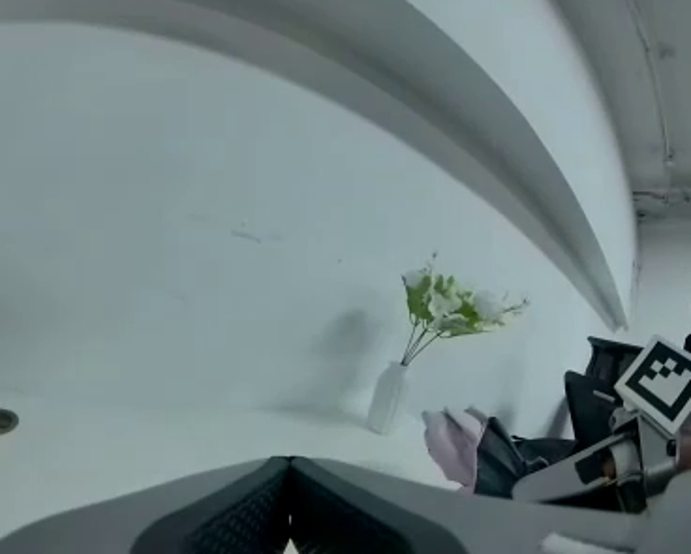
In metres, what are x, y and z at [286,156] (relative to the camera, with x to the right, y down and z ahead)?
(-0.090, -0.197, 0.443)

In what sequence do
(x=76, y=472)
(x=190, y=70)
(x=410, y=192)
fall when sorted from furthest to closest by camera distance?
1. (x=410, y=192)
2. (x=190, y=70)
3. (x=76, y=472)

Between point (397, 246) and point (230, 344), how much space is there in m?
0.38

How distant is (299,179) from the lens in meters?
0.46

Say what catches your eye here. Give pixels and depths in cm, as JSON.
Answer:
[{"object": "umbrella", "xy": [462, 446], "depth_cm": 25.2}]

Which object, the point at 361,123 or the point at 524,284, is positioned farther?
the point at 524,284

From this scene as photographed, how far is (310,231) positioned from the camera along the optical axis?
1.558ft

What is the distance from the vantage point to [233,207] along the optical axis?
0.40 meters

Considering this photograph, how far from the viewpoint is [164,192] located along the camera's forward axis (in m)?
0.34

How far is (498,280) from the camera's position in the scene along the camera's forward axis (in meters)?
0.84

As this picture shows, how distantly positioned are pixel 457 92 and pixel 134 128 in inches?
24.96

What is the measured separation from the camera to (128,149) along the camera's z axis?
306 millimetres

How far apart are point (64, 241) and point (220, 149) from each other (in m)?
0.26

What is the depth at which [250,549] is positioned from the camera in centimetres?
6.1

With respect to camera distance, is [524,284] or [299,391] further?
[524,284]

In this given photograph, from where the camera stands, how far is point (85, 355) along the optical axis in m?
0.28

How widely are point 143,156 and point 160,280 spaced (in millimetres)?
178

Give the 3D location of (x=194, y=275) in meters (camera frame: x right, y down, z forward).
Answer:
(-0.215, -0.007, 0.368)
